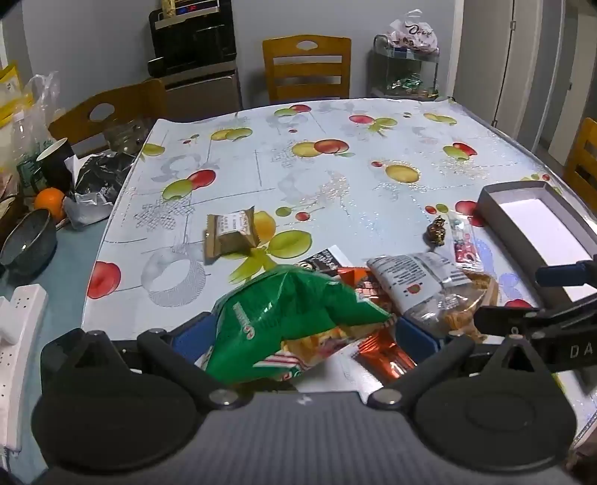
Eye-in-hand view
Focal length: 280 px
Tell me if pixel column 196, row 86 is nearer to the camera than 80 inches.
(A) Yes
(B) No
A
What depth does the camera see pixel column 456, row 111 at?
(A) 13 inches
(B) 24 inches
B
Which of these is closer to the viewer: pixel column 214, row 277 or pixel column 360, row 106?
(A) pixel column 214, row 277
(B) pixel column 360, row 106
A
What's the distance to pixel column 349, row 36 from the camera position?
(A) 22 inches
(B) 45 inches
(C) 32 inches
B
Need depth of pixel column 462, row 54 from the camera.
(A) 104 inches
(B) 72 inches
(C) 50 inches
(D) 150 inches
B
